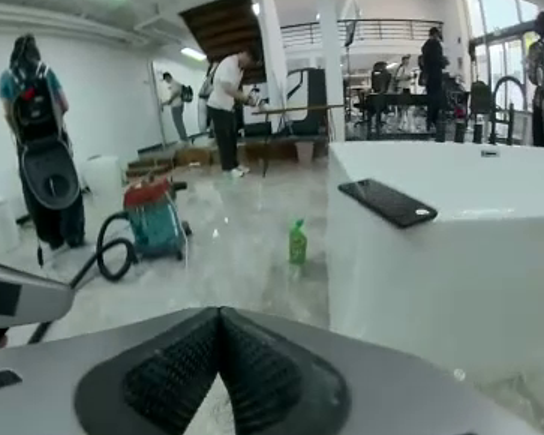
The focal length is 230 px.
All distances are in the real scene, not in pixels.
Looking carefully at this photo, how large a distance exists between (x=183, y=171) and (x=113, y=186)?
3.579ft

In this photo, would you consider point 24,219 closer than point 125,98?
Yes

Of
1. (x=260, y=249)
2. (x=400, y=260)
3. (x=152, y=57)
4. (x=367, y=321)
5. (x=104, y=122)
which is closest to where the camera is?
(x=400, y=260)

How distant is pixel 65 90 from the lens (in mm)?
2115

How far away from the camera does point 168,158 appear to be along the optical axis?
357.6 centimetres

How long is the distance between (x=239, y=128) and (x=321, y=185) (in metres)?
2.398

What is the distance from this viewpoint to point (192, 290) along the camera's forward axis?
3.330ft

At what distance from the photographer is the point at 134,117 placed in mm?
3640

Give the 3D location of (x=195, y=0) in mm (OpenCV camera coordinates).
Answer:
(-991, -3293, 2423)

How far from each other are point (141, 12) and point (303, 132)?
3359 mm

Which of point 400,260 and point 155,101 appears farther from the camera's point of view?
point 155,101

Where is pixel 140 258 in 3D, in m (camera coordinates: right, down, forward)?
(-0.796, 0.270, 1.231)

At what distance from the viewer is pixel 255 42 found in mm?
3482

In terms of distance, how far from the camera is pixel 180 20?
291.6 cm

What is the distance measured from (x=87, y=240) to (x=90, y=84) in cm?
292.1

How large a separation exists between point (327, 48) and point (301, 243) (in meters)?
2.863

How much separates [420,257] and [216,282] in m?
0.911

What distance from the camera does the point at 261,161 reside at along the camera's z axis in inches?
134.42

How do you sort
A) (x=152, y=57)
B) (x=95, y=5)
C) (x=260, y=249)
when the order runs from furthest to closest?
(x=152, y=57)
(x=95, y=5)
(x=260, y=249)

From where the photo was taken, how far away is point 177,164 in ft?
12.169

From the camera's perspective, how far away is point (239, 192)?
2193 millimetres

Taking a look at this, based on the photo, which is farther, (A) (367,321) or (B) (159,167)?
(B) (159,167)

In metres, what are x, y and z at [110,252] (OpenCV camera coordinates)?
(-1.091, 0.267, 1.297)
